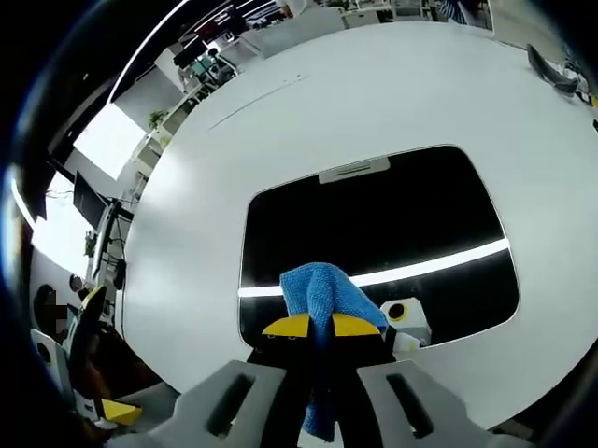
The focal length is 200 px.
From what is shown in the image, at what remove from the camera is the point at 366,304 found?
109mm

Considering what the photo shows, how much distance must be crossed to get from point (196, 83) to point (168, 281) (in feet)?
12.61

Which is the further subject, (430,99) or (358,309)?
(430,99)

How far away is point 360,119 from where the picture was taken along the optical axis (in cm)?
20.9

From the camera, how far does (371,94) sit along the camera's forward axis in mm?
226

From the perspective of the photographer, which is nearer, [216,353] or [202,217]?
[216,353]

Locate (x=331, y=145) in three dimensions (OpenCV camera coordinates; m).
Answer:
(0.026, -0.093, 0.209)

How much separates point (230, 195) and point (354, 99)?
22.2cm

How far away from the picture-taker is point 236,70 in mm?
1398

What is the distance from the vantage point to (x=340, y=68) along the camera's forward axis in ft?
1.01

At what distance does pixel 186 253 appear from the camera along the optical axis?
0.25 meters

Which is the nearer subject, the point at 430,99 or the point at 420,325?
the point at 420,325

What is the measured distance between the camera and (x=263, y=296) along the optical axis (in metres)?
0.16

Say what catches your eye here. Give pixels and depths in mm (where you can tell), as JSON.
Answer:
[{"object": "worktop", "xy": [448, 103], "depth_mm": 168}, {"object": "dark rectangular mirror", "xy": [374, 224]}, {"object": "blue cleaning cloth", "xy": [318, 291], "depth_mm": 109}]

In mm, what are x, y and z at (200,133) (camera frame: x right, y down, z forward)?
(-320, -279, 471)

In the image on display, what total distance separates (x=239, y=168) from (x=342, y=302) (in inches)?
9.47

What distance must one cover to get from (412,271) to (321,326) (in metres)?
0.07

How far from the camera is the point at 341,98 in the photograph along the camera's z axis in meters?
0.25
